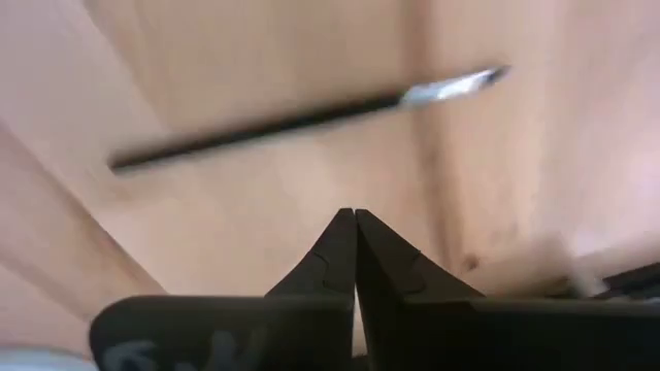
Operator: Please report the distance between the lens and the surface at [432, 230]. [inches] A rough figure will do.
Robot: Close to 6 inches.
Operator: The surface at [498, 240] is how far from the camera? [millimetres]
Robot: Maybe 174 millimetres.
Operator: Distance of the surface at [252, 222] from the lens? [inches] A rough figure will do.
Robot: Maybe 6 inches.
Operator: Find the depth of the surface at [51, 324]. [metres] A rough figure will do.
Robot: It's about 0.16 metres away.
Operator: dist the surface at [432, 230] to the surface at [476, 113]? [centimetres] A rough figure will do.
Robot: Around 6 centimetres, point to point.
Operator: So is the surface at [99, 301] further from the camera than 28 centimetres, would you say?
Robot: no
